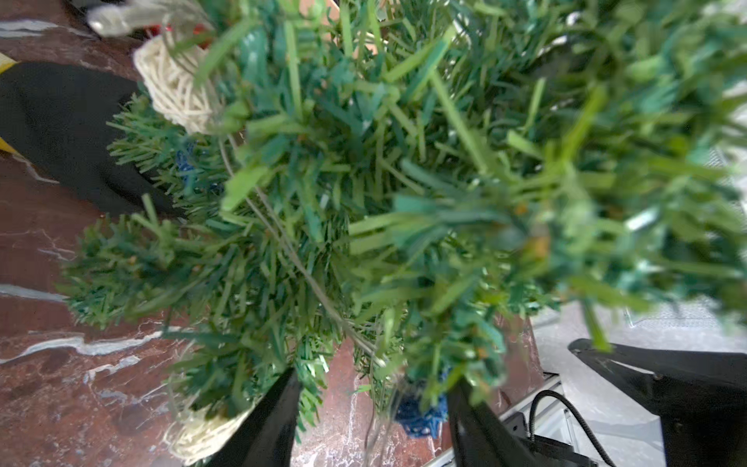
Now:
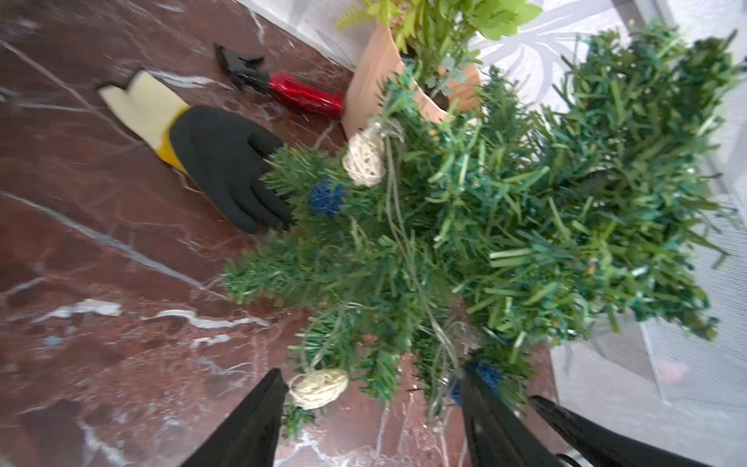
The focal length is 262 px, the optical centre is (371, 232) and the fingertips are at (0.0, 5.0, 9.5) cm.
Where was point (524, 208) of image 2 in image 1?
[431, 129]
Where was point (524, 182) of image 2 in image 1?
[418, 74]
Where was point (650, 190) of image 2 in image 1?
[653, 51]
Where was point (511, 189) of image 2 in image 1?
[401, 95]
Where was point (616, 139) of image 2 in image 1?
out of view
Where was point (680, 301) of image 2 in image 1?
[718, 269]
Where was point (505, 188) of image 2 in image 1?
[392, 95]
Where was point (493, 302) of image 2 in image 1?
[381, 312]
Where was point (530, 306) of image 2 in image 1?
[437, 319]
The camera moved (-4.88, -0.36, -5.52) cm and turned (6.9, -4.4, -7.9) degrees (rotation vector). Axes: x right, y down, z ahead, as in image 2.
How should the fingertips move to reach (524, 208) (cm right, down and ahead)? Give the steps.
Match in image 1: (431, 129)
Lens distortion: small
Without the rotation = (431, 129) rotated by (-6.9, 4.4, 7.9) degrees = (461, 172)
Parallax in x = 461 - 524 = -63 px
Pixels from centre = 461 - 371 = 90 px
Depth = (focal length · move right - pixels from centre · move ahead) / parallax = (262 · (-4.88) - 90 · (-5.52)) / (-63) = (-1278.56 - (-496.8)) / (-63) = -781.76 / (-63) = 12.4 cm
Right of the camera = (x - centre x) · depth / focal length = (524 - 371) · 12.4 / 262 = 7.2 cm
Down from the camera = (y - centre y) · depth / focal length = (208 - 232) · 12.4 / 262 = -1.1 cm
From the fingertips = (right, down, depth) - fingertips = (7.2, -1.1, 12.4) - (0.0, 5.0, 9.5) = (7.2, -6.1, 2.9) cm
Would the fingertips close on that exact spot? no
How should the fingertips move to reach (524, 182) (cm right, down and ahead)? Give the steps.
Match in image 1: (418, 74)
Lens distortion: small
Without the rotation = (418, 74) rotated by (-6.9, 4.4, 7.9) degrees = (454, 120)
Parallax in x = 454 - 524 = -70 px
Pixels from centre = 454 - 371 = 83 px
Depth = (focal length · move right - pixels from centre · move ahead) / parallax = (262 · (-4.88) - 83 · (-5.52)) / (-70) = (-1278.56 - (-458.16)) / (-70) = -820.4 / (-70) = 11.7 cm
Right of the camera = (x - centre x) · depth / focal length = (524 - 371) · 11.7 / 262 = 6.8 cm
Down from the camera = (y - centre y) · depth / focal length = (182 - 232) · 11.7 / 262 = -2.2 cm
From the fingertips = (right, down, depth) - fingertips = (6.8, -2.2, 11.7) - (0.0, 5.0, 9.5) = (6.8, -7.2, 2.2) cm
Would the fingertips close on that exact spot? no
